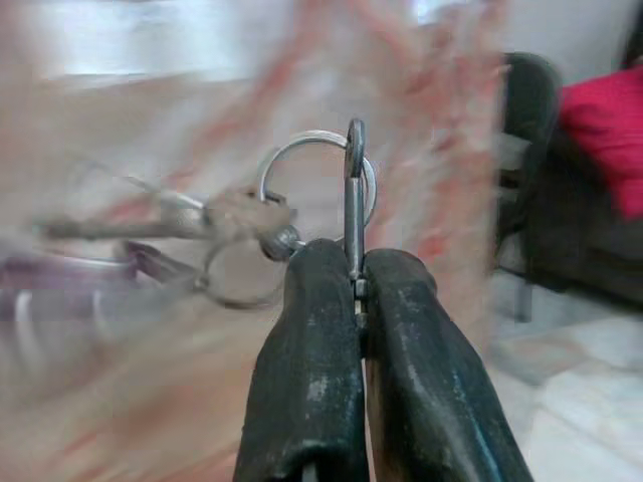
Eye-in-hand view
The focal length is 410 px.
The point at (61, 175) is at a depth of 0.187 metres.
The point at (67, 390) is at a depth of 0.212 metres.
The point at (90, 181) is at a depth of 0.196 metres.
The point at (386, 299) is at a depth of 0.071 metres.
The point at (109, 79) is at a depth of 0.190 metres.
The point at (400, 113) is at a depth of 0.368 metres.
